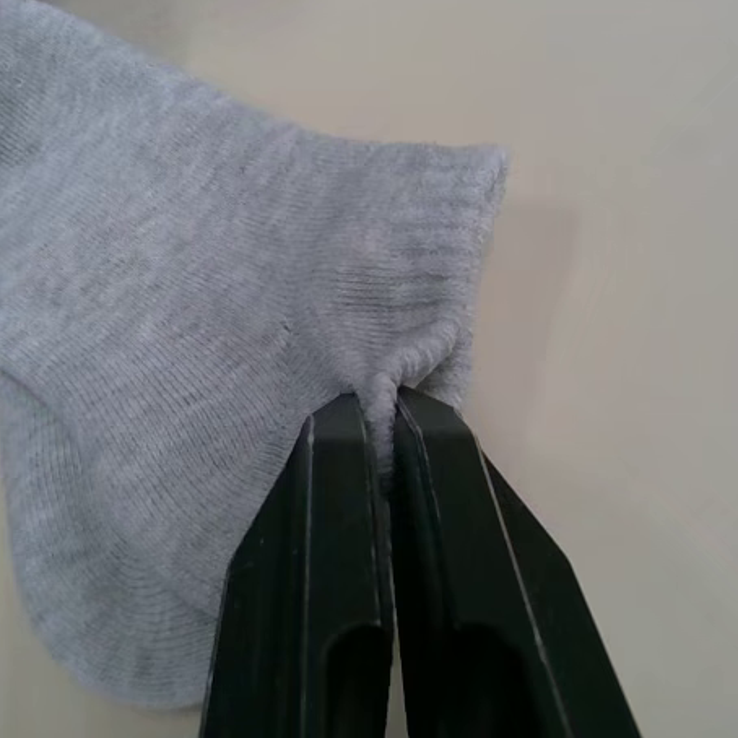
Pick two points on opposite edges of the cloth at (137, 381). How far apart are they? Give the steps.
Actual size ≈ 11.5 cm
Edge pixels: (51, 652), (228, 98)
Size in the image = √((228 − 51)² + (652 − 98)²) = 582 px
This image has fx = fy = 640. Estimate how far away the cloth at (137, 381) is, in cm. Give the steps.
Distance = focal length × actual size / size in the image = 640 × 11.5 / 582 = 12.6 cm
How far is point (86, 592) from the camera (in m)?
0.107
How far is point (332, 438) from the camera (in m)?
0.077
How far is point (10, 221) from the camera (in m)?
0.147
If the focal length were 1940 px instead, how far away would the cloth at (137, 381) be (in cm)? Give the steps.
Distance = focal length × actual size / size in the image = 1940 × 11.5 / 582 = 38.3 cm
